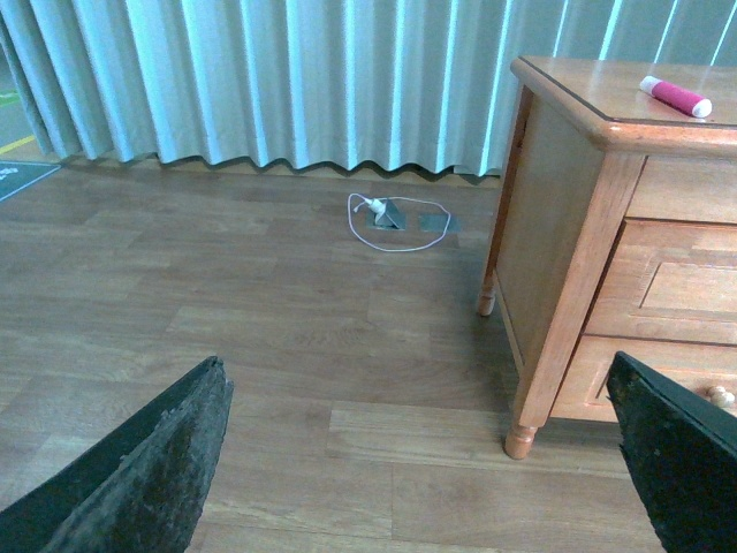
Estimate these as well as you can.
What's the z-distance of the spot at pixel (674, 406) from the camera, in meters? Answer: It's about 0.079 meters away.
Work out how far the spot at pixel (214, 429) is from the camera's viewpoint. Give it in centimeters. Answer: The camera is 9.0 centimeters from the spot at pixel (214, 429).
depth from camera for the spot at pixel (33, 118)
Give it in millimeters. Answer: It's roughly 1593 millimeters from the lens.
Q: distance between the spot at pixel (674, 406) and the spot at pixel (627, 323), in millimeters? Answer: Around 522 millimeters, point to point.
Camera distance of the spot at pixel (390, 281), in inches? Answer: The spot at pixel (390, 281) sits about 44.6 inches away.
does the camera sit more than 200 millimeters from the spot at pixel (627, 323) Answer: Yes.
